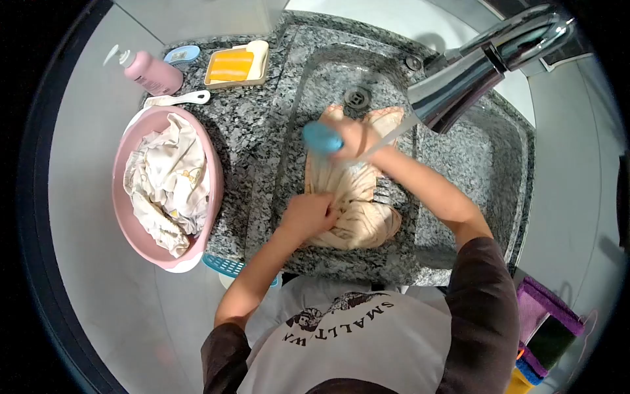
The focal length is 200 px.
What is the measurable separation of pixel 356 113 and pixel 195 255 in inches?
17.27

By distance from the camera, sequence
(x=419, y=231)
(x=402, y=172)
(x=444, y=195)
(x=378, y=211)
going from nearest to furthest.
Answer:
(x=444, y=195) → (x=402, y=172) → (x=378, y=211) → (x=419, y=231)

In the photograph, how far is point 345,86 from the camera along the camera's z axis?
432 mm

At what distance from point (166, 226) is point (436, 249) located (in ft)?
2.383

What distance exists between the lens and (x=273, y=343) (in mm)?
213

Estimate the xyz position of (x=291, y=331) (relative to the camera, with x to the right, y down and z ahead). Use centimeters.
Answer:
(-4.9, 18.0, 23.7)

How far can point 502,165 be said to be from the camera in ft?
1.582

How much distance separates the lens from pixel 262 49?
0.283 m

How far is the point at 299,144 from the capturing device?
16.26 inches

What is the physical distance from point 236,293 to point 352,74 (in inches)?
20.92

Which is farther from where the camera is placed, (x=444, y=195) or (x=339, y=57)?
(x=339, y=57)

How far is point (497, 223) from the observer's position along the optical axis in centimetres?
49.2

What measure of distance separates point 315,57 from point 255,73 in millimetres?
149

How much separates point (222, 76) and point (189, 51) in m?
0.151

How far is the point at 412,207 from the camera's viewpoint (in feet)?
1.351

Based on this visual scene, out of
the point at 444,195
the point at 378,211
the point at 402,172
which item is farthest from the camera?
the point at 378,211

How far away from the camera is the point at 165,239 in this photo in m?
0.264

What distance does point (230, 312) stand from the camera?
271 mm

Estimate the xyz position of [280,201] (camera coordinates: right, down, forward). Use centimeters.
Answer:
(-9.0, -0.2, 39.4)

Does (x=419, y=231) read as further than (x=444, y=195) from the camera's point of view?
Yes

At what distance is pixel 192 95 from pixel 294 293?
489 millimetres

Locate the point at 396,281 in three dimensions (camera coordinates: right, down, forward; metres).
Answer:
(0.155, 0.174, 0.400)
